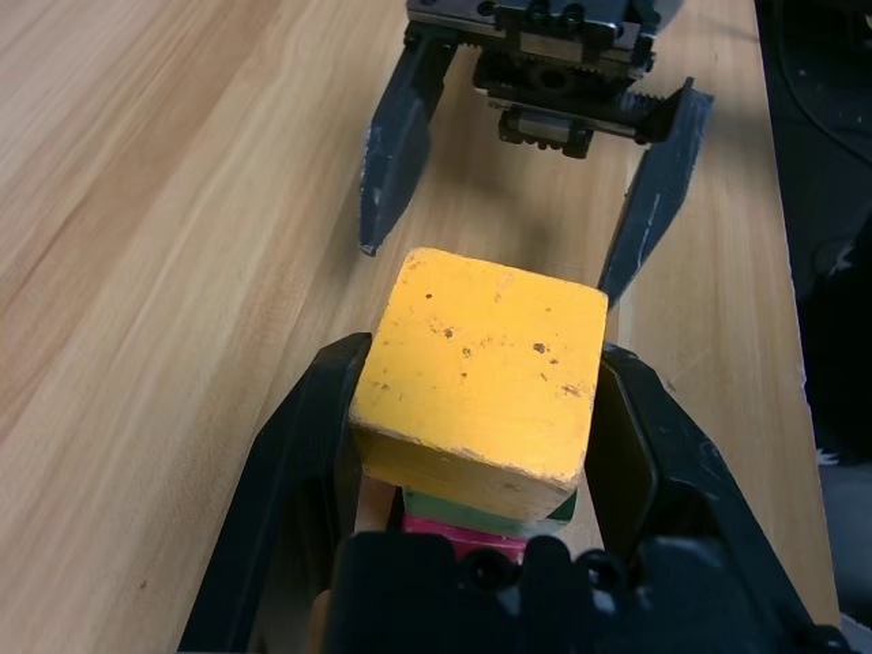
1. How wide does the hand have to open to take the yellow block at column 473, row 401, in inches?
About 1.6 in across.
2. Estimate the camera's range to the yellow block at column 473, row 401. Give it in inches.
About 3.6 in.
